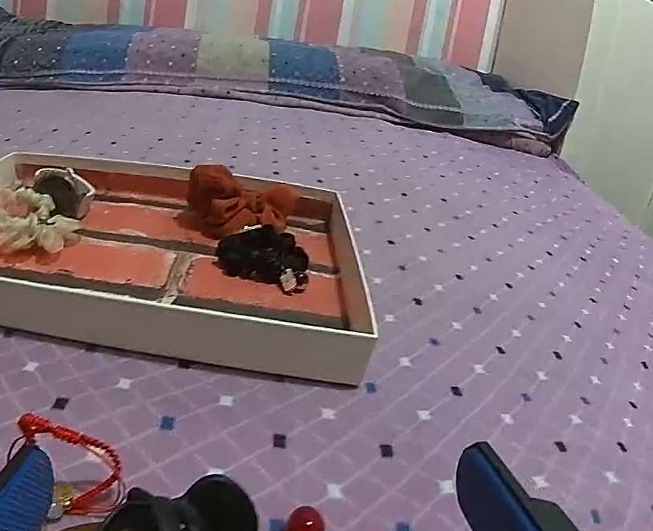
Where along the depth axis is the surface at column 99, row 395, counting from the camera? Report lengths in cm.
approximately 21.6 cm

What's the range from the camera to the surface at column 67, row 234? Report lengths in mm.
approximately 333 mm

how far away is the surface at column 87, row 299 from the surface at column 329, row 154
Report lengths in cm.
approximately 52.3 cm

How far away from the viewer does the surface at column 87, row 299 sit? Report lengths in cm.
approximately 23.5 cm

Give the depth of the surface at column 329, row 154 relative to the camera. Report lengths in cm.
approximately 70.9 cm

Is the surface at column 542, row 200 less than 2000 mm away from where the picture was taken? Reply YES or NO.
YES

